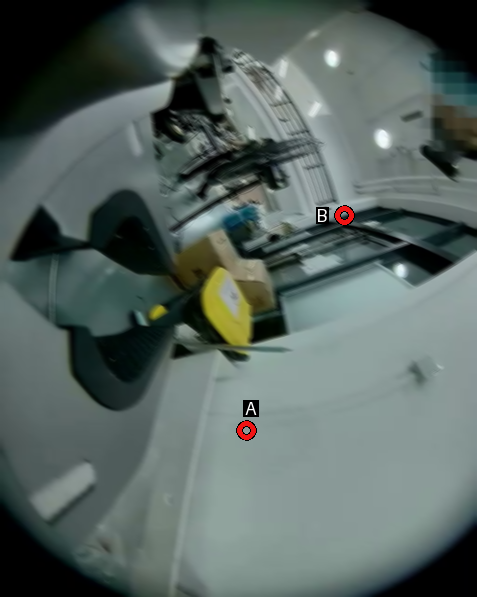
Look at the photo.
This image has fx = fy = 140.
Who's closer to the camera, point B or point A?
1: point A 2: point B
1

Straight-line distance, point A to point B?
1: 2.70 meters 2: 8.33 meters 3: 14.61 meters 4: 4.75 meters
4

